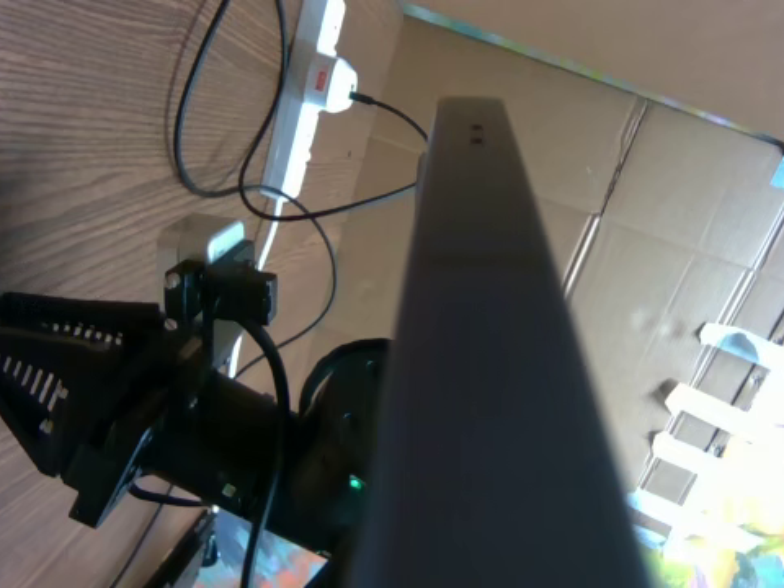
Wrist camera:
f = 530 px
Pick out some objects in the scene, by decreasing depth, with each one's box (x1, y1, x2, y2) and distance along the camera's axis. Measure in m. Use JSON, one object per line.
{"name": "brown cardboard sheet", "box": [325, 137, 420, 338], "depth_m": 1.029}
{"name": "brown cardboard sheet", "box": [381, 18, 639, 212], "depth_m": 0.941}
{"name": "white power adapter", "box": [263, 0, 358, 198], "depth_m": 0.494}

